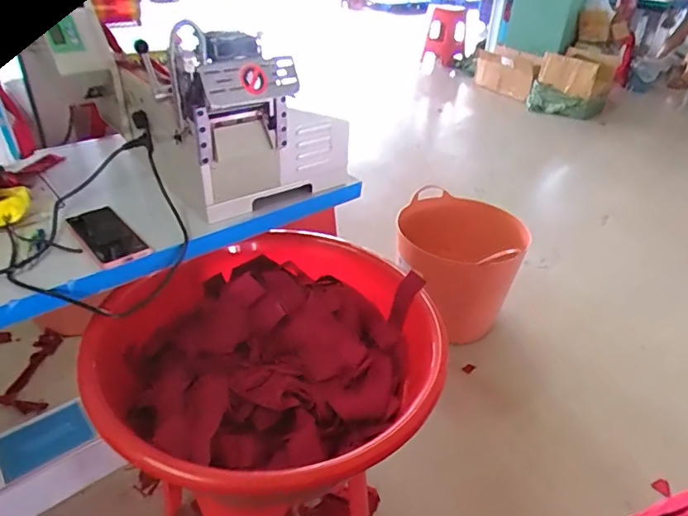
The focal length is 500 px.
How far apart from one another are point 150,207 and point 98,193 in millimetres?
121

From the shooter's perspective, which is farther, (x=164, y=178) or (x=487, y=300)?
(x=487, y=300)

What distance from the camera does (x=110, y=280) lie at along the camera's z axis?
0.733 meters

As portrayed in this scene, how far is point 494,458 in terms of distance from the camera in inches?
54.05

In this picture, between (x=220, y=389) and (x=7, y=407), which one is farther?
(x=7, y=407)

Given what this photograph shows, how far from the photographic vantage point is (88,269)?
69.4 centimetres

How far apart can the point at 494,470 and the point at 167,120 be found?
3.875 feet

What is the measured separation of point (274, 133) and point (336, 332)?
34.5 centimetres

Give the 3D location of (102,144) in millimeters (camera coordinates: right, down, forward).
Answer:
(-494, -233, 1024)

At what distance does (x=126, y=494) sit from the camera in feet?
3.898

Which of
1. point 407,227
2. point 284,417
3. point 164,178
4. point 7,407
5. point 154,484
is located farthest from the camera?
point 407,227

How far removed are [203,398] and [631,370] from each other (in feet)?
5.002

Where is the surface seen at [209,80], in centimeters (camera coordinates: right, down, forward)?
(-18.8, -24.9, 70.0)

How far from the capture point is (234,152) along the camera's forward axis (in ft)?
2.540

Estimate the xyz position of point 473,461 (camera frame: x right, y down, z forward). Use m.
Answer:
(0.346, 0.545, 1.336)

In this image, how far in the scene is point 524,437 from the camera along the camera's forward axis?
4.823 ft

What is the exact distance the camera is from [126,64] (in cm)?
93.4

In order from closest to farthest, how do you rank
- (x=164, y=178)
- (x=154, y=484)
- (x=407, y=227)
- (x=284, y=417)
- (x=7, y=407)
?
(x=284, y=417)
(x=164, y=178)
(x=154, y=484)
(x=7, y=407)
(x=407, y=227)

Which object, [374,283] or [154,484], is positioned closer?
[374,283]

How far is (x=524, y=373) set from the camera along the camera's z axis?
1638 mm

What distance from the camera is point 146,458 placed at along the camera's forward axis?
57.7 centimetres

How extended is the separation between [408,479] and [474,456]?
8.05 inches

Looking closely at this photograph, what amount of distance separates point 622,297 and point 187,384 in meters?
1.826
